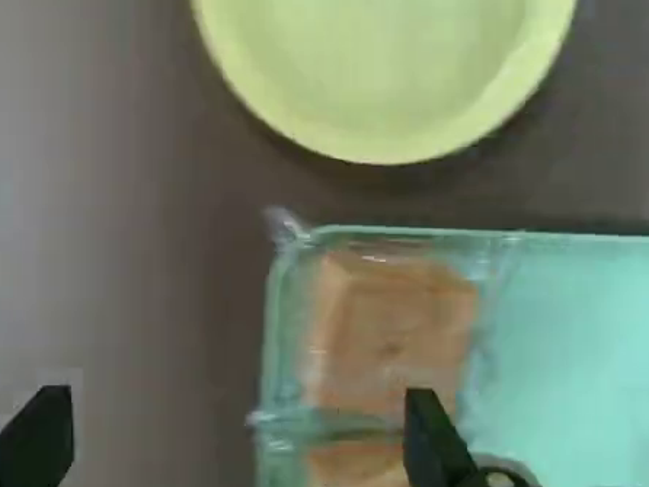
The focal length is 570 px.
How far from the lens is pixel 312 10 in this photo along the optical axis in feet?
0.89

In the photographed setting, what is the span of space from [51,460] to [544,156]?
0.28 metres

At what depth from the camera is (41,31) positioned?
0.25 m

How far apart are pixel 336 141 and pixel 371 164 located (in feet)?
0.09

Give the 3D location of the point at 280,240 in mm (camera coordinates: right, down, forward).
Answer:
(-24, -2, 298)

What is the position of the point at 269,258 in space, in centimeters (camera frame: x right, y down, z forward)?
(-2.9, 0.8, 30.0)

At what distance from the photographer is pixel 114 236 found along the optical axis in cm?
28.2

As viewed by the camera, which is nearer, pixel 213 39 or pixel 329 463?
pixel 213 39

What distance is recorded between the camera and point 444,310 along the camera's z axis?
302 millimetres

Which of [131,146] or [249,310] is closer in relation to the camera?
[131,146]

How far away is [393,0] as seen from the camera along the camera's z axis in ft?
0.91

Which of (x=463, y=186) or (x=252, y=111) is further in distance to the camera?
(x=463, y=186)

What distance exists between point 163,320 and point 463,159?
0.594ft

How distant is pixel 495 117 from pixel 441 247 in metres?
0.07

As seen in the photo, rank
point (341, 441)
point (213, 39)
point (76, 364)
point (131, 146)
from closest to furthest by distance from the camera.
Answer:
point (213, 39) → point (131, 146) → point (76, 364) → point (341, 441)

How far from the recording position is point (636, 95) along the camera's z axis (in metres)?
0.31

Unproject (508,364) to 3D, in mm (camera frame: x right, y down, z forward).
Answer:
(104, 68, 336)

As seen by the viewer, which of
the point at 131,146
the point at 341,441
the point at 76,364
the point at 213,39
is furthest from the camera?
the point at 341,441

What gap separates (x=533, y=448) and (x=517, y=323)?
80 mm

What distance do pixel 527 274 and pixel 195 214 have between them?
18.5cm

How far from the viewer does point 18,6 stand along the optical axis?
0.25 m

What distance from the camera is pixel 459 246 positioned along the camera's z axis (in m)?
0.31

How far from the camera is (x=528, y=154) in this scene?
31.1cm
